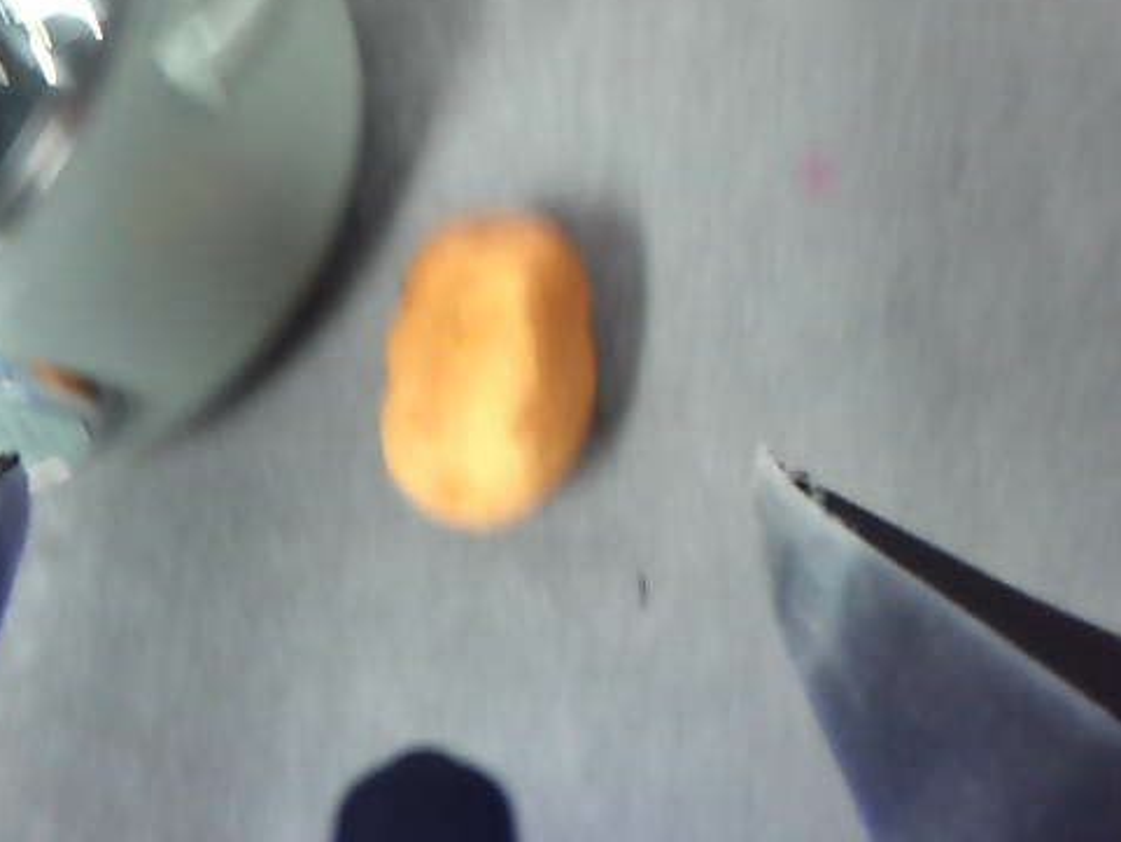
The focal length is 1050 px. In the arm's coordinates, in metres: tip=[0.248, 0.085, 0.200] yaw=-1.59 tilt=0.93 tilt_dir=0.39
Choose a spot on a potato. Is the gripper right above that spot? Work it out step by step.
Potato: at (490, 365)
Going straight down, the gripper lands at: (737, 648)
Error right in the image ≈ -0.044 m
Error up in the image ≈ 0.069 m
Image right, in the arm's axes = (cos(yaw), sin(yaw)) = (cos(-1.59), sin(-1.59)) = (-0.019, -1.000)
Image up, in the arm's axes = (-sin(yaw), cos(yaw)) = (1.000, -0.019)
Move = error right * image right + error up * image up = -0.044 * (-0.019, -1.000) + 0.069 * (1.000, -0.019) = (0.070, 0.043) m
Goal = tip + move = (0.248, 0.085) + (0.070, 0.043) = (0.318, 0.128) m
Length of the move = sqrt(0.070^2 + 0.043^2) = 0.082 m
Lined up (within 0.02 m)? 0.082 >= 0.02, so no
